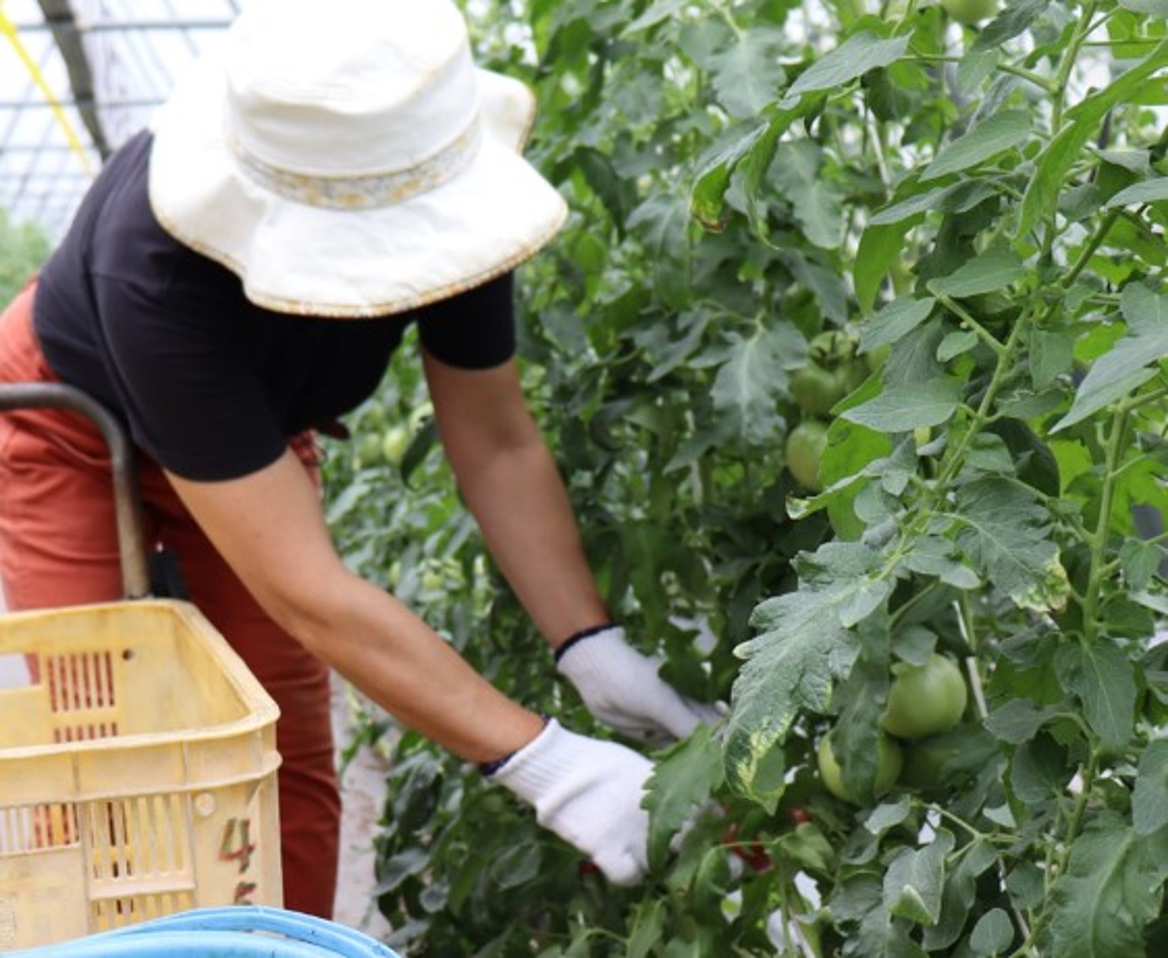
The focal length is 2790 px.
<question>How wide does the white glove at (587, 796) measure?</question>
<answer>roughly 9 centimeters</answer>
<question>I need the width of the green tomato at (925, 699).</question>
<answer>roughly 7 centimeters</answer>
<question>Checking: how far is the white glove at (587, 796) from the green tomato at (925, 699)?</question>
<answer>roughly 36 centimeters</answer>
